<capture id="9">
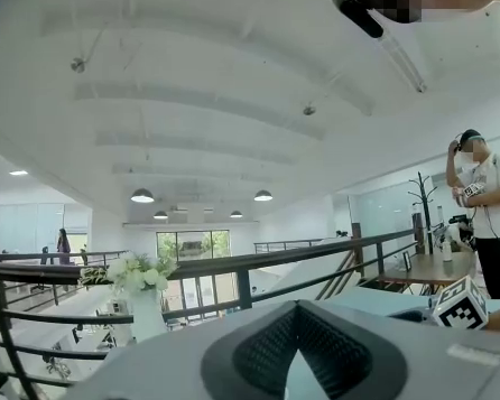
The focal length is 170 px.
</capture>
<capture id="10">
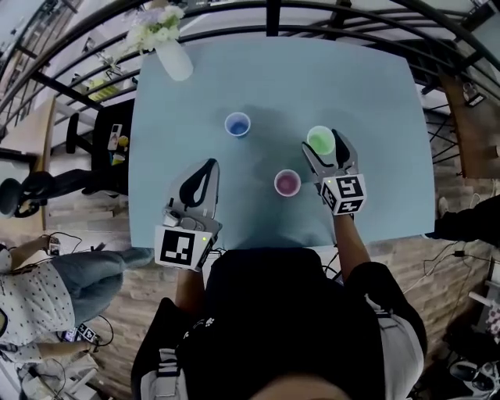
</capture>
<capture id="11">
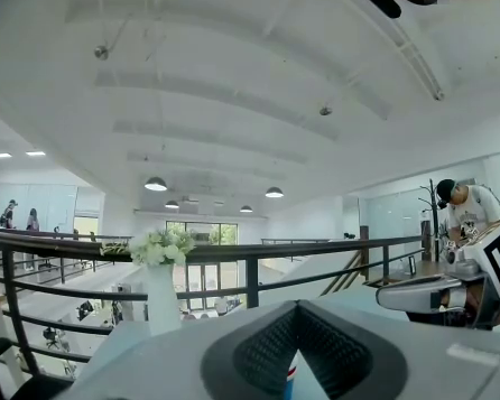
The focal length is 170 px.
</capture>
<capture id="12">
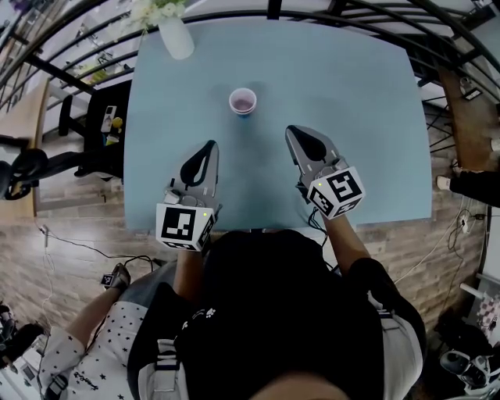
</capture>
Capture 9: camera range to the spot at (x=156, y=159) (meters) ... 4.82
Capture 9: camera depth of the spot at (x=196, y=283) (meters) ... 6.90
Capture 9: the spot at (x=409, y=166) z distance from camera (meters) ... 2.23
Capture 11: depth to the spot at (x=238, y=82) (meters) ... 2.91
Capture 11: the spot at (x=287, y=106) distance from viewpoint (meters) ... 3.38
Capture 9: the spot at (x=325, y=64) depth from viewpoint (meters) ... 2.20
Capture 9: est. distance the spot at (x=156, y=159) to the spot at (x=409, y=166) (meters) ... 6.12
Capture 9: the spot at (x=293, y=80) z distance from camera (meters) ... 2.66
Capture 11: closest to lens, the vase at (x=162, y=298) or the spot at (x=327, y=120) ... vase at (x=162, y=298)
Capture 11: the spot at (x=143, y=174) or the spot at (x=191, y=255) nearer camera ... spot at (x=191, y=255)
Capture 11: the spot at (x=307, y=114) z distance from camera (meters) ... 3.47
